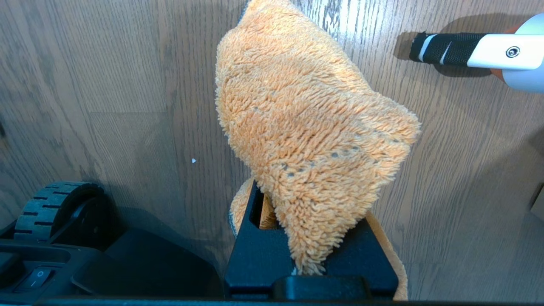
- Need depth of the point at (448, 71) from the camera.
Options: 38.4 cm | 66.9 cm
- 38.4 cm
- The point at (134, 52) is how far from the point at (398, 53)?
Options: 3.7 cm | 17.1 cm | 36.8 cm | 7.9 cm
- 36.8 cm
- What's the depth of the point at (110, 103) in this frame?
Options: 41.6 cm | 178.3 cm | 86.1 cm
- 41.6 cm
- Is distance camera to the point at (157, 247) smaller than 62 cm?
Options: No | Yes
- Yes
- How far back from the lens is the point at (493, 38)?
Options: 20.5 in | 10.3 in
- 10.3 in
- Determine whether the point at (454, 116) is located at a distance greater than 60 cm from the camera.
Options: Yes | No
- No
